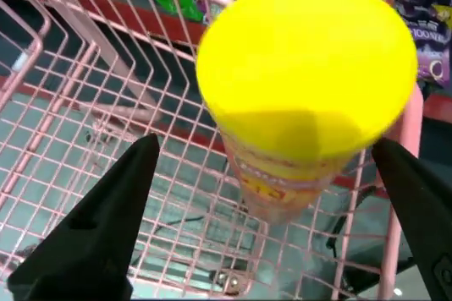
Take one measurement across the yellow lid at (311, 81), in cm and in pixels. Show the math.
Physical size ≈ 6.4 cm
Opposite edges: (198, 81), (414, 81)
Apparent size = 414 − 198 = 216 px
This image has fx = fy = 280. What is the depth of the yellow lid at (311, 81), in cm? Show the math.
Distance = focal length × physical size ÷ apparent size = 280 × 6.4 ÷ 216 = 8.3 cm
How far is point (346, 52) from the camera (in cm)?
8.2
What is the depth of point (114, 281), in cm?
8.1
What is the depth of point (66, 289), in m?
0.063
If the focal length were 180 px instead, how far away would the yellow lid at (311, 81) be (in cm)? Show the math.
Distance = focal length × physical size ÷ apparent size = 180 × 6.4 ÷ 216 = 5.3 cm
